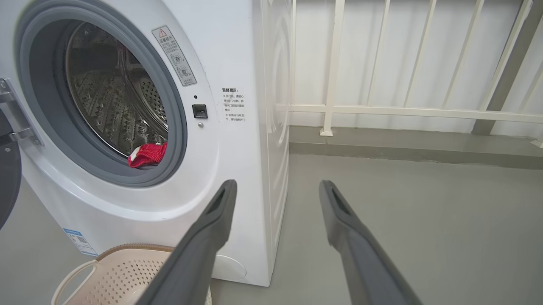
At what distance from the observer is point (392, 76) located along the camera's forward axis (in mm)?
1010

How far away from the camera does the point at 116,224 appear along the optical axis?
477mm

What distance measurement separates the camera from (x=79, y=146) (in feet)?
1.416

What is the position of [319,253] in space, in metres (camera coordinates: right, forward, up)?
(0.143, 0.594, -0.293)

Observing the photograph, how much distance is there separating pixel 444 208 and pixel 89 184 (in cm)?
106.6

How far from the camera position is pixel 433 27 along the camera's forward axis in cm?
88.1

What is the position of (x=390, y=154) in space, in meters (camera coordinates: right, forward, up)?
(0.593, 1.008, -0.011)

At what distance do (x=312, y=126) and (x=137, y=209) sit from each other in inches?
38.28

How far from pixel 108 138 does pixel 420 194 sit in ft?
3.403

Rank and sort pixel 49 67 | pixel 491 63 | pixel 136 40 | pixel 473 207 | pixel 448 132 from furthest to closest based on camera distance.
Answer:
1. pixel 448 132
2. pixel 491 63
3. pixel 473 207
4. pixel 49 67
5. pixel 136 40

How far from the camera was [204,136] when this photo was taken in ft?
1.113

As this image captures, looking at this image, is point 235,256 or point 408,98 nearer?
point 235,256

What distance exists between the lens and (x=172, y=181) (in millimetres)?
404

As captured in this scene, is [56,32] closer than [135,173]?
Yes

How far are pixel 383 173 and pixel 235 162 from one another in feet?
2.643

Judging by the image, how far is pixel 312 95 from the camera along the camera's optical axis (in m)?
1.098

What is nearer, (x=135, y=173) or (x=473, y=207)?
(x=135, y=173)

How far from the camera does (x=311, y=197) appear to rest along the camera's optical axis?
79.5cm

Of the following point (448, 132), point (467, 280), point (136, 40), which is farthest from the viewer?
point (448, 132)

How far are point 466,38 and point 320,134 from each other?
77.6 cm

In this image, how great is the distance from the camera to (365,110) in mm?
1061

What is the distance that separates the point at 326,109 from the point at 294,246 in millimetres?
709

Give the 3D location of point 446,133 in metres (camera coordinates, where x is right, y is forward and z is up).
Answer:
(0.951, 1.081, 0.100)
